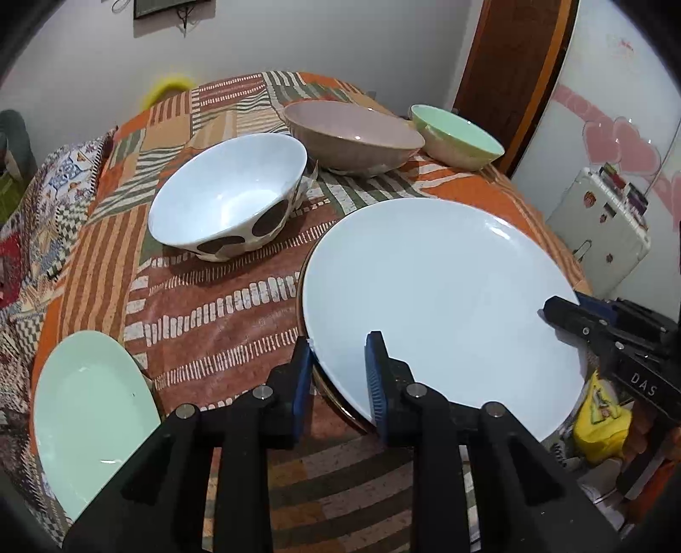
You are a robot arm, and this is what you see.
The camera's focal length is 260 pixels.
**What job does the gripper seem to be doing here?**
Handling or sorting dishes

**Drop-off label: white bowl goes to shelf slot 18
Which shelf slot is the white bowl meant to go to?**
Slot 18

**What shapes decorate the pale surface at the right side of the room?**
Pink hearts

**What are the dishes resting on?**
They are on a surface covered with a patterned, multicoloured cloth.

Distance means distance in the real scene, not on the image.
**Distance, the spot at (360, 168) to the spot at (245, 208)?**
11.6 centimetres

